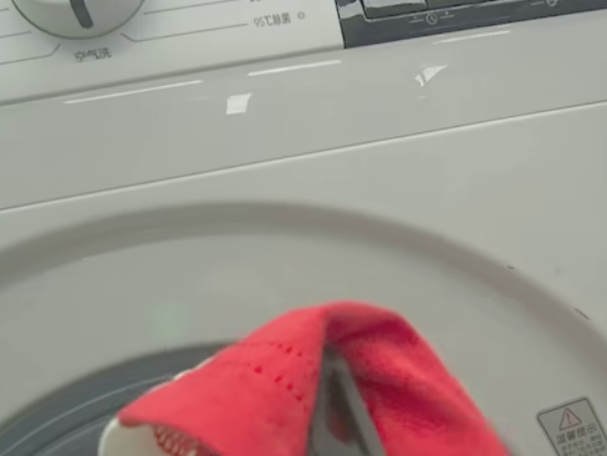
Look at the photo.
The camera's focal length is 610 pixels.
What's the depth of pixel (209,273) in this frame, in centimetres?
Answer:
~22.6 centimetres
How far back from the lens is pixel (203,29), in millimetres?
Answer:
~217 millimetres
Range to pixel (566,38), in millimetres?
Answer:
~236 millimetres
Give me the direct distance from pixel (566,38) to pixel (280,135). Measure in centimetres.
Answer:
~11.6 centimetres
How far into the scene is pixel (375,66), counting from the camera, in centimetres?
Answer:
~22.5 centimetres
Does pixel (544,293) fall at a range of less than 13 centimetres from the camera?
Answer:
No
